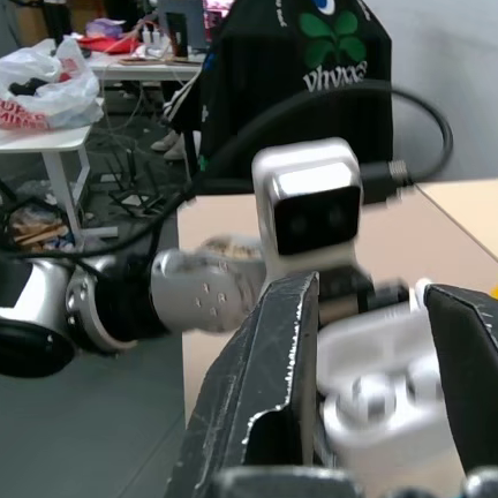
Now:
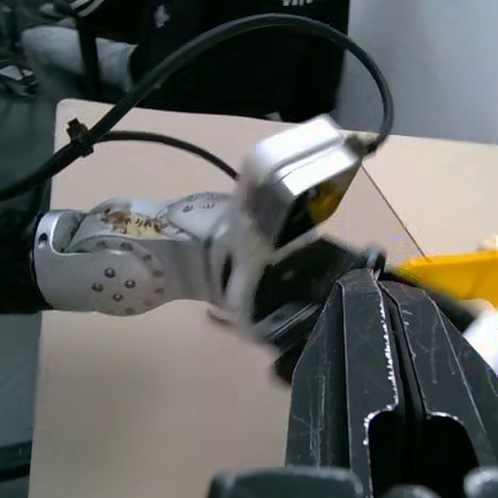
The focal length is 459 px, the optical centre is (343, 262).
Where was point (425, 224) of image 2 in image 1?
out of view
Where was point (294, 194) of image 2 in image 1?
moved
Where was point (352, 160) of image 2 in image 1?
moved
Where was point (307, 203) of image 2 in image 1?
moved
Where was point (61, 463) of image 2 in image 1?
out of view
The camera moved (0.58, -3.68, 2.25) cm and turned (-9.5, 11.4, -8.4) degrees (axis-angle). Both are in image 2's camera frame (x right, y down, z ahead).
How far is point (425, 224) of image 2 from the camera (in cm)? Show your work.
Match in image 1: out of view, so can't triangulate
Depth by eye ≈ 59.0 cm
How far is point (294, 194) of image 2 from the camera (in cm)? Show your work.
Match in image 1: it moved, so can't triangulate
Depth by eye ≈ 17.4 cm
